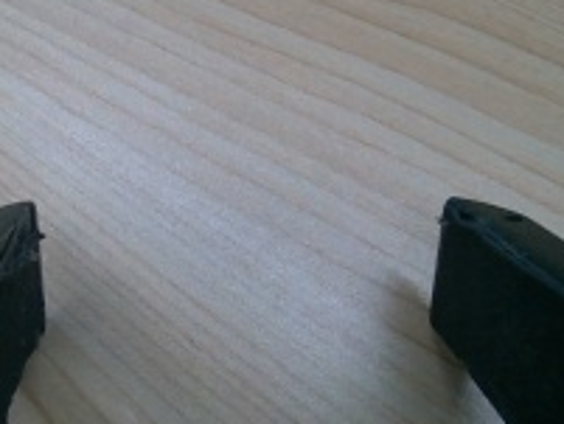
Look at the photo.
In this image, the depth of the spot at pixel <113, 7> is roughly 141 mm.
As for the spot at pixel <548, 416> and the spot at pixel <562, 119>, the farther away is the spot at pixel <562, 119>.
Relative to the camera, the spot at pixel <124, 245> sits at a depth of 115 mm.
